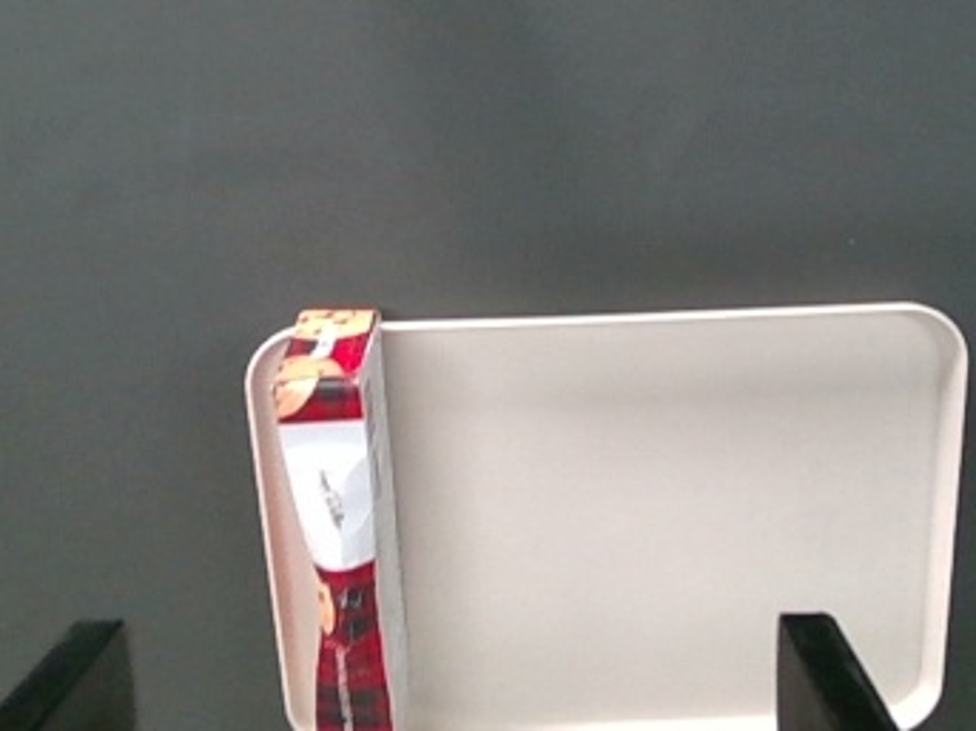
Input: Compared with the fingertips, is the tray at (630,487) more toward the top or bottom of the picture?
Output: The tray at (630,487) is closer to the top edge than the fingertips.
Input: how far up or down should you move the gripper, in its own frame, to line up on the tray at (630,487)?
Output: The up/down move of the end effector in its own frame that lines it up with the tray at (630,487) is 13.9 centimetres down.
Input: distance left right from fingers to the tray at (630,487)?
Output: The off-center distance of the tray from the gripper centerline is 7.0 centimetres to the right.
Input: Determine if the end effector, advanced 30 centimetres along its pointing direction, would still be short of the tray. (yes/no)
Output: Yes.
